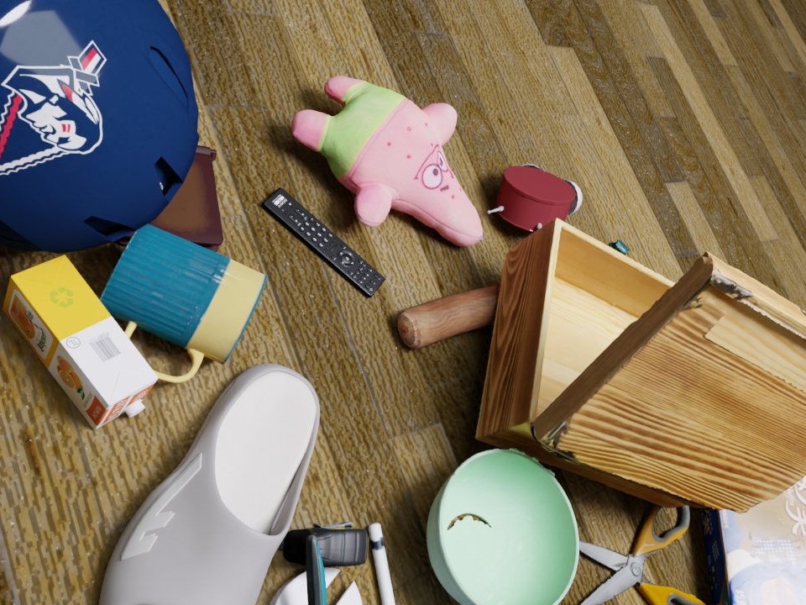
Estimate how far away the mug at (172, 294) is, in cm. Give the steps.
Edges: (109, 277), (240, 339)
Physical size ≈ 11.8 cm
Apparent size = √((240 − 109)² + (339 − 277)²) = 145 px
Focal length ≈ 770 px
Distance from the camera = focal length × physical size / apparent size = 770 × 11.8 / 145 = 62.7 cm
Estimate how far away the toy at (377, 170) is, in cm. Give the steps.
Edges: (295, 114), (481, 239)
Physical size ≈ 24.2 cm
Apparent size = √((481 − 295)² + (239 − 114)²) = 224 px
Distance from the camera = focal length × physical size / apparent size = 770 × 24.2 / 224 = 83.2 cm
